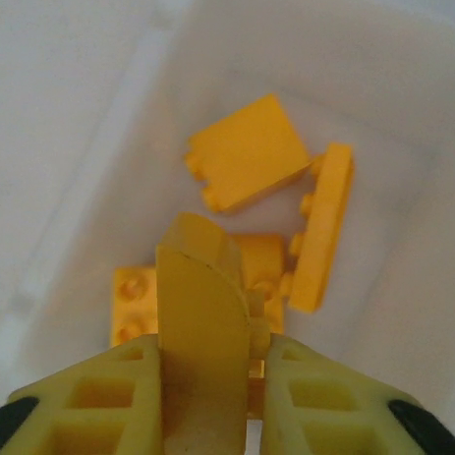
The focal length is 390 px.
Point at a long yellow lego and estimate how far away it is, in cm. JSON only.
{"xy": [312, 248], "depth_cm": 13.7}
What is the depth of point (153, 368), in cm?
7.4
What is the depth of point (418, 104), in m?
0.136
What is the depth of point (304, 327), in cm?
17.0
